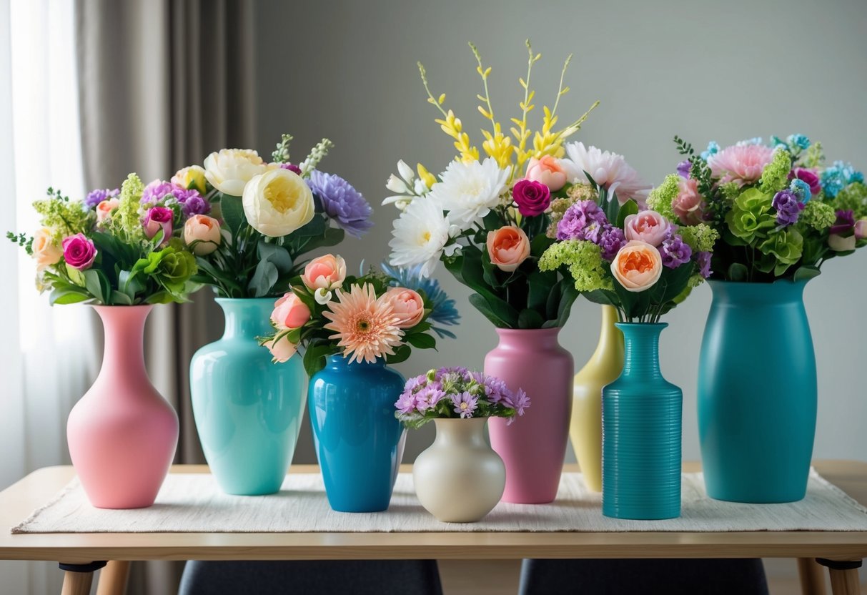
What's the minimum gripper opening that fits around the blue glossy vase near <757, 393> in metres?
approx. 0.17 metres

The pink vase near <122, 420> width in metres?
approx. 0.15 metres

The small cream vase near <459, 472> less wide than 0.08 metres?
no

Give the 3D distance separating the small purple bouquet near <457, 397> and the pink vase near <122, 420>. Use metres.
approx. 0.47 metres

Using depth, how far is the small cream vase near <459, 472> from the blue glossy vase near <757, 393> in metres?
approx. 0.46 metres

